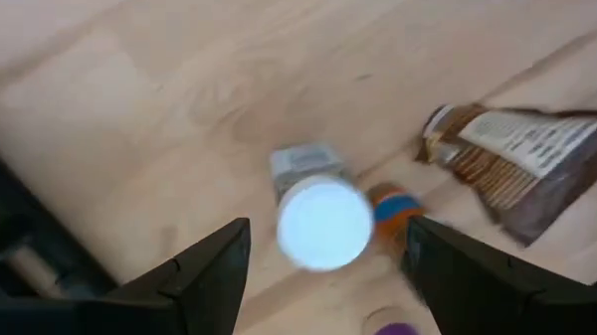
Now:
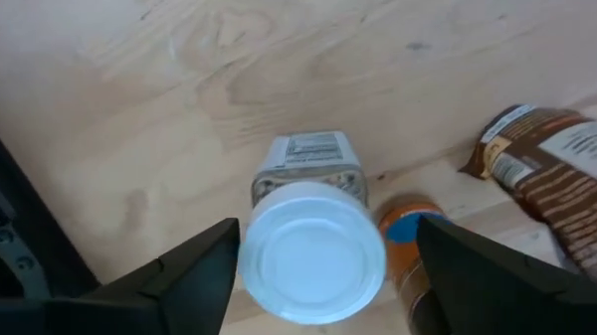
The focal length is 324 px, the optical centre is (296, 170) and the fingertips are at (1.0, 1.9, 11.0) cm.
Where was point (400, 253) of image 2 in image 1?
[385, 227]
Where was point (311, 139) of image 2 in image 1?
[303, 149]
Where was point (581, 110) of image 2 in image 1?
[485, 103]
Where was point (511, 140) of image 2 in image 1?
[442, 132]
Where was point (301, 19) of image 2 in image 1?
[277, 72]
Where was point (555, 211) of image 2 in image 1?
[472, 176]
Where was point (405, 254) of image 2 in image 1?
[389, 226]
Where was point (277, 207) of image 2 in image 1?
[298, 196]
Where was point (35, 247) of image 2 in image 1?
[94, 288]
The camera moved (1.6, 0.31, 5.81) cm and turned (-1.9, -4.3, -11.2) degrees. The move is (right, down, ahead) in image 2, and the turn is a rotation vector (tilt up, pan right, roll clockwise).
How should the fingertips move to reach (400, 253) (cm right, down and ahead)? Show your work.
Same point in image 1: (385, 227)
Lens distortion: small
With the camera's turn undone = (385, 227) rotated by (1.9, 4.3, 11.2) degrees = (399, 236)
Parallax in y = 236 − 253 = -17 px
Pixels from centre = 236 − 170 = 66 px
Depth = (focal length × move down − pixels from centre × move ahead) / parallax = (324 × 0.31 − 66 × 5.81) / (-17) = (100.44 − 383.46) / (-17) = -283.02 / (-17) = 16.6 cm
Right of the camera = (x − centre x) × depth / focal length = (400 − 296) × 16.6 / 324 = 5.3 cm
Down from the camera = (y − centre y) × depth / focal length = (253 − 170) × 16.6 / 324 = 4.3 cm
From the fingertips = (right, down, depth) − fingertips = (5.3, 4.3, 16.6) − (1.0, 1.9, 11.0) = (4.3, 2.4, 5.6) cm
Would the fingertips close on that exact spot? no
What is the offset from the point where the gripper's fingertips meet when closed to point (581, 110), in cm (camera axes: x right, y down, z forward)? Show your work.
Same point in image 1: (485, 103)
Lens distortion: small
With the camera's turn undone = (485, 103) rotated by (1.9, 4.3, 11.2) degrees = (532, 131)
Parallax in x = 532 − 581 = -49 px
Pixels from centre = 532 − 296 = 236 px
Depth = (focal length × move right − pixels from centre × move ahead) / parallax = (324 × 1.6 − 236 × 5.81) / (-49) = (518.4 − 1371.16) / (-49) = -852.76 / (-49) = 17.4 cm
Right of the camera ≈ 15.6 cm
Down from the camera ≈ -3.3 cm
From the fingertips = (right, down, depth) − fingertips = (15.6, -3.3, 17.4) − (1.0, 1.9, 11.0) = (14.6, -5.2, 6.4) cm
Would the fingertips close on that exact spot? no
